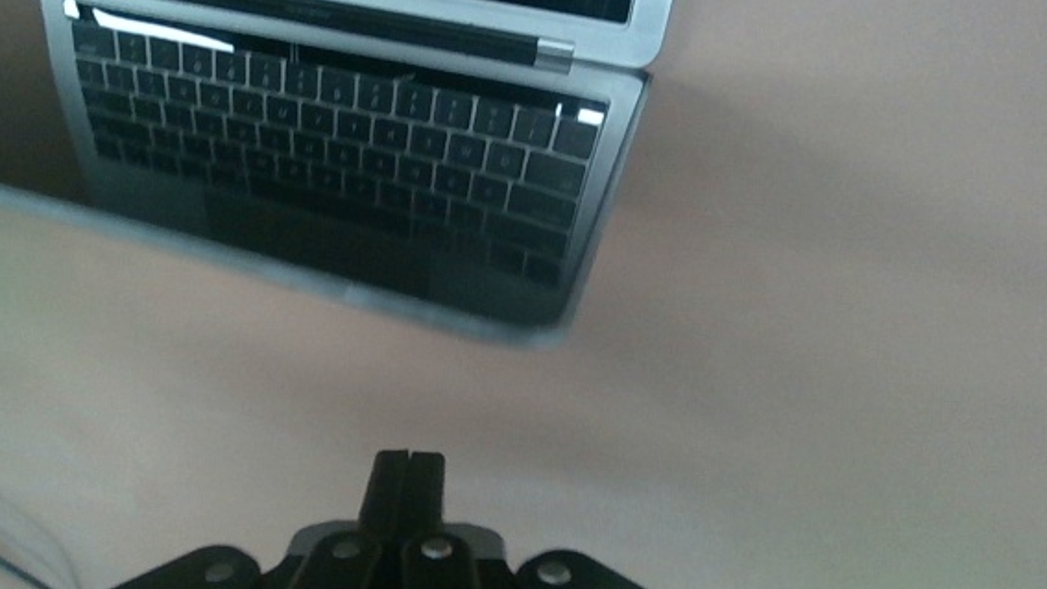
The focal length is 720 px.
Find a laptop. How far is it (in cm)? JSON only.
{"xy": [355, 23], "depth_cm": 31.0}
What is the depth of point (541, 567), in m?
0.110
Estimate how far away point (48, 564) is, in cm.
59.7
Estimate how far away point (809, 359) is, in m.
0.319
